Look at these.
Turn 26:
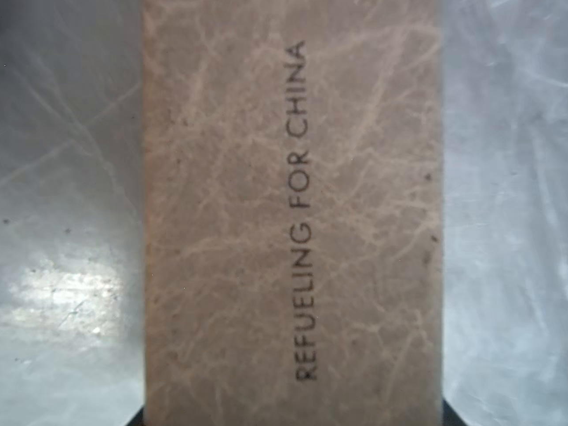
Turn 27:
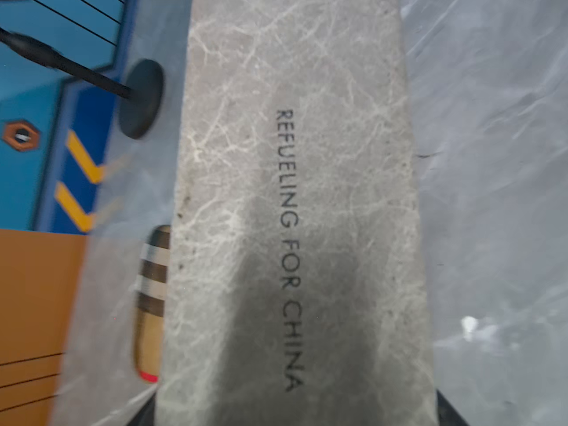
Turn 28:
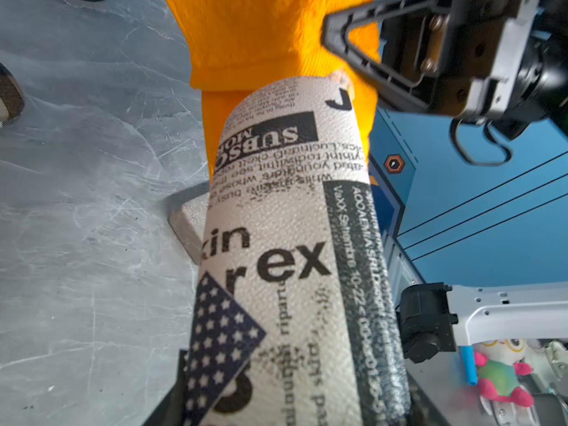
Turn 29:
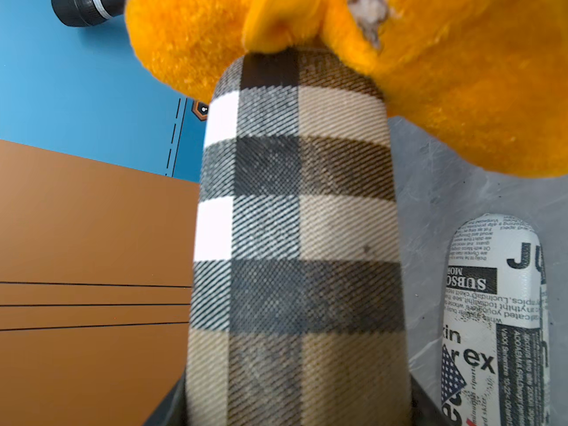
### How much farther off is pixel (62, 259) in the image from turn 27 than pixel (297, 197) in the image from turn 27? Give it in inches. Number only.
17.4

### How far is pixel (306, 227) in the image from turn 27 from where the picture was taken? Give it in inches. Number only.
3.2

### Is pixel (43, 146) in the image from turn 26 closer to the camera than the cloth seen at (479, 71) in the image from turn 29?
no

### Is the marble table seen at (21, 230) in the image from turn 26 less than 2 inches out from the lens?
no

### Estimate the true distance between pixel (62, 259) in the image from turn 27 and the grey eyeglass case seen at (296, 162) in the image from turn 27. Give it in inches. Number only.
23.2

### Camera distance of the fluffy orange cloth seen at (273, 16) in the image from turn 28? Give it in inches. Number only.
6.2

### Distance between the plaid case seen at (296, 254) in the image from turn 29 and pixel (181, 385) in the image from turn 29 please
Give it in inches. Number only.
2.0

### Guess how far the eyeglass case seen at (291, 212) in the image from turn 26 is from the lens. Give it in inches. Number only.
2.6

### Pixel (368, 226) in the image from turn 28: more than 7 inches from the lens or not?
no

